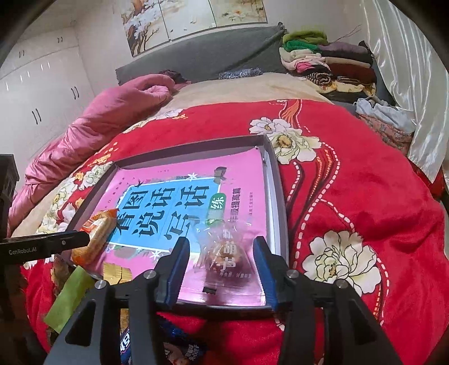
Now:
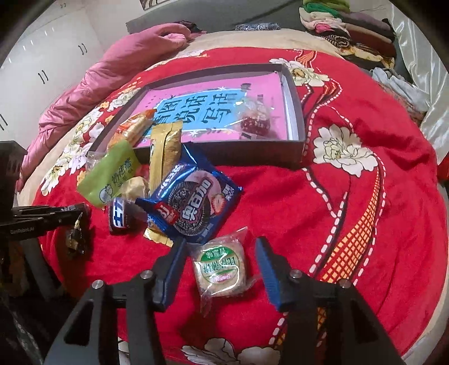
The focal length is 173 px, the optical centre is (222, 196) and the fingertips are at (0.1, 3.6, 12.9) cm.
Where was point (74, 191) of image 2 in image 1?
[50, 286]
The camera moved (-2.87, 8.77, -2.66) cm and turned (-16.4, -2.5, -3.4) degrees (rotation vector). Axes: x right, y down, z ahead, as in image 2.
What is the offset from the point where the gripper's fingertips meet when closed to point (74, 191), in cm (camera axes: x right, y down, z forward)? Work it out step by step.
Match in image 1: (50, 286)
Lens distortion: too large to triangulate
Depth by eye ≈ 20.4 cm
Right of the camera ≈ -24.3 cm
Down from the camera ≈ -0.8 cm
From the fingertips = (right, down, depth) − fingertips = (-24.3, -0.8, 20.4) − (0.1, 3.6, 12.9) = (-24.4, -4.4, 7.5) cm
Between the fingers? no
